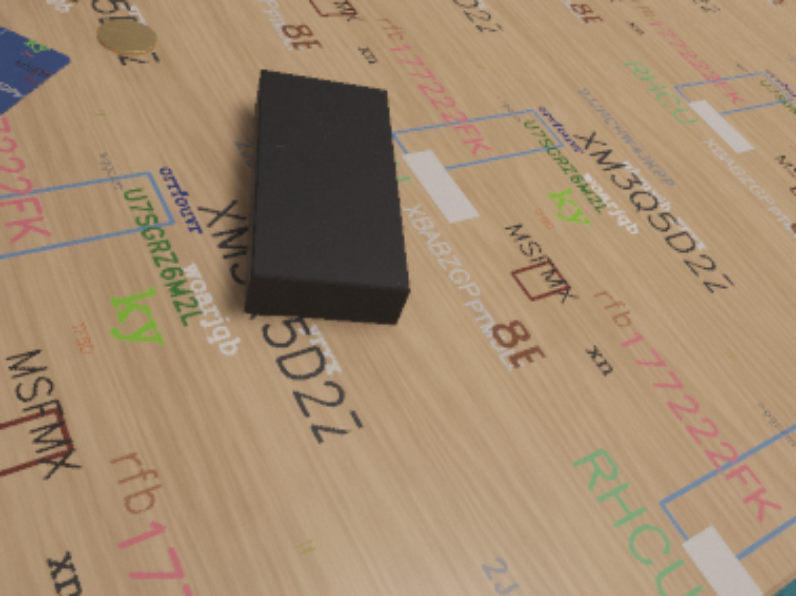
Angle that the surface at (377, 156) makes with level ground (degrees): 0 deg
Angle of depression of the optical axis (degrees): 48 deg
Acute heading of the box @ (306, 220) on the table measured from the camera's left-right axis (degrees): 85 deg
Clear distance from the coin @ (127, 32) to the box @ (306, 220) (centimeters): 5.5 centimeters
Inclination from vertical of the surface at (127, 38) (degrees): 90 deg
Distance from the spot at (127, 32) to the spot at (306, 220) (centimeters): 14.8 centimeters
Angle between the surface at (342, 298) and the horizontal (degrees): 90 deg
